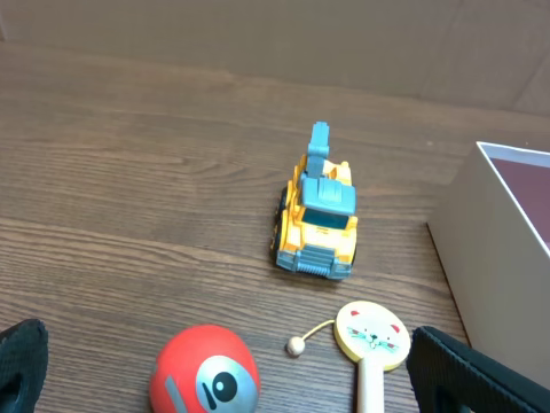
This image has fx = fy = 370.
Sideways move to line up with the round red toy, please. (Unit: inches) Left 0.5 in
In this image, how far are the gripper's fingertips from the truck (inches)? 7.3 in
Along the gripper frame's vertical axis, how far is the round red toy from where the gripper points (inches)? Down 3.1 in
